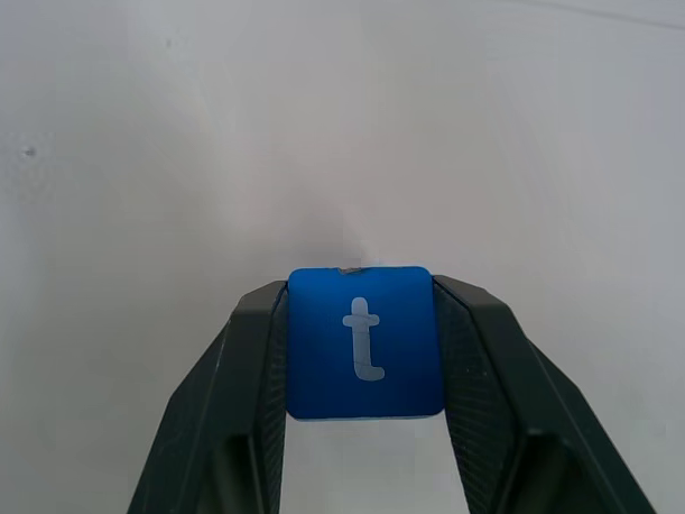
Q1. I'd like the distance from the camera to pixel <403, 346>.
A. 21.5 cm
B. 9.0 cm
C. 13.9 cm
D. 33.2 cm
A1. B.

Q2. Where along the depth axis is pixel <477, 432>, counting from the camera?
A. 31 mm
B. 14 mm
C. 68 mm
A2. C.

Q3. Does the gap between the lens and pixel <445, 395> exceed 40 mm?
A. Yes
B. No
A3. A.

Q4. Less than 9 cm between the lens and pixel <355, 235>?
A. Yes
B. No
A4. B.

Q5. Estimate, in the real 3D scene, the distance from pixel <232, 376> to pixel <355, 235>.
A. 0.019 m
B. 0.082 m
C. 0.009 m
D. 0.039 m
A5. B.

